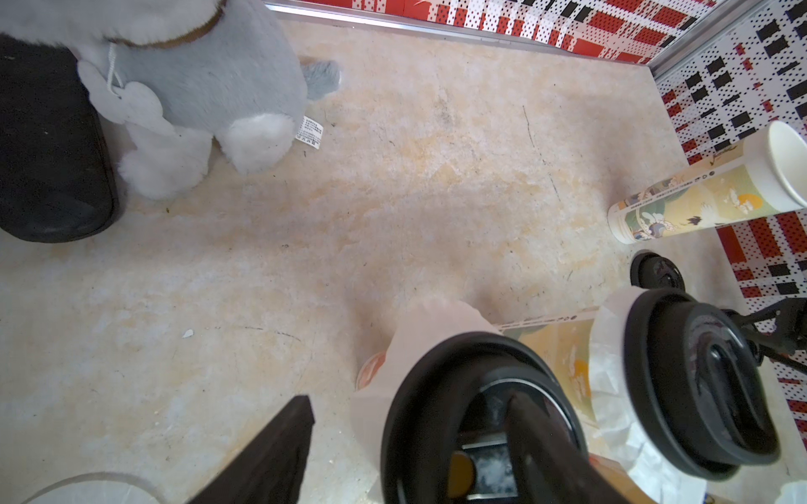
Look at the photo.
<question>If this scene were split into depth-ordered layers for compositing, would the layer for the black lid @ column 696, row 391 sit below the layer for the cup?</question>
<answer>no</answer>
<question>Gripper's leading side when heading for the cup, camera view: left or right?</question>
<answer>right</answer>
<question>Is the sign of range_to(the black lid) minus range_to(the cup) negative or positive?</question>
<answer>negative</answer>
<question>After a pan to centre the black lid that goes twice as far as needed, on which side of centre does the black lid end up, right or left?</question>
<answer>left</answer>
